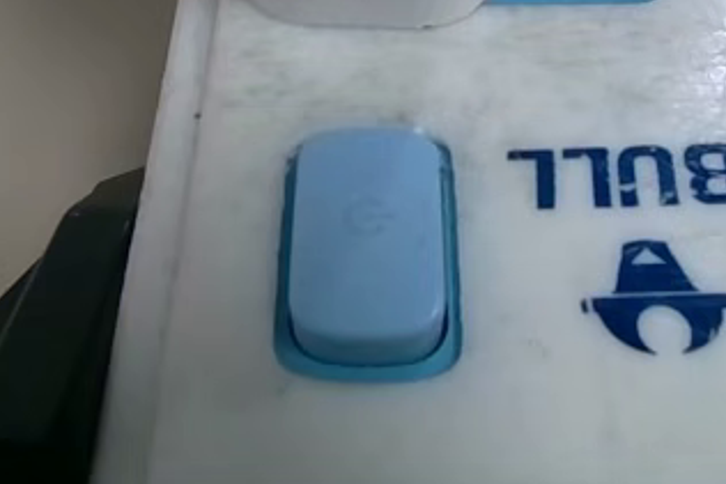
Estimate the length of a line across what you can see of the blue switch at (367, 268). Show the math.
Real size ≈ 1.8 cm
Edge pixels: (367, 129), (367, 377)
Size in pixels = 377 − 129 = 248 px
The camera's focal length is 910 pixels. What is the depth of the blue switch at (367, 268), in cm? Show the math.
Depth = focal length × real size ÷ size in pixels = 910 × 1.8 ÷ 248 = 6.6 cm
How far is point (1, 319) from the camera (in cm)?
6.8
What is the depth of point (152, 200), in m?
0.07
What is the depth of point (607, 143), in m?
0.07
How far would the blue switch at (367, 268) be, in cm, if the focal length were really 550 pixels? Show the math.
Depth = focal length × real size ÷ size in pixels = 550 × 1.8 ÷ 248 = 4.0 cm
